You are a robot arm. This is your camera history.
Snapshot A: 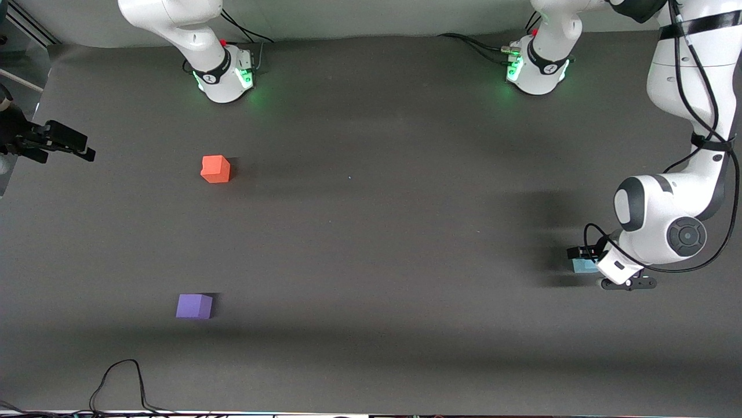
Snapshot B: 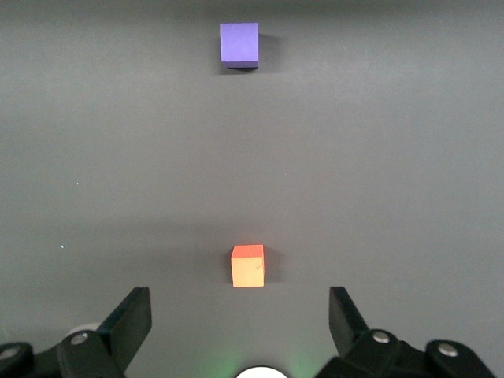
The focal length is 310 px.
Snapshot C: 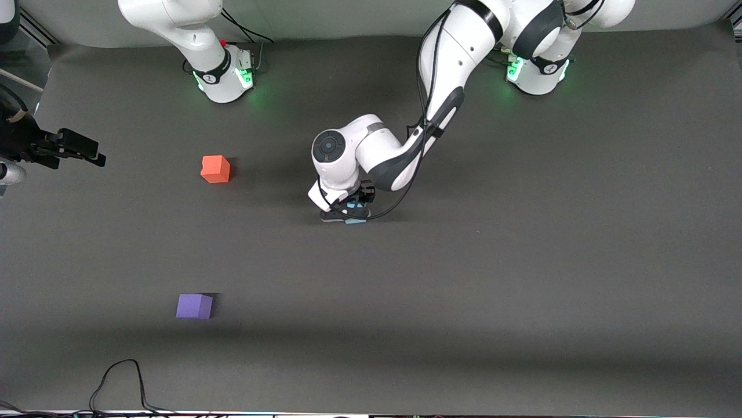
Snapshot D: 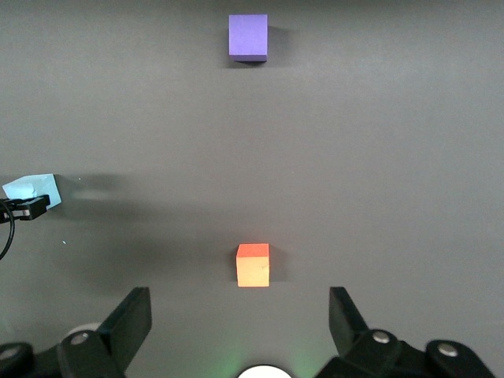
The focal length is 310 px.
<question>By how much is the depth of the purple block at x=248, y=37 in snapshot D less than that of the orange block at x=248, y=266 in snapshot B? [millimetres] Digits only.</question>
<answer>106</answer>
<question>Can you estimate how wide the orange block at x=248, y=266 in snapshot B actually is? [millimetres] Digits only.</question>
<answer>65</answer>
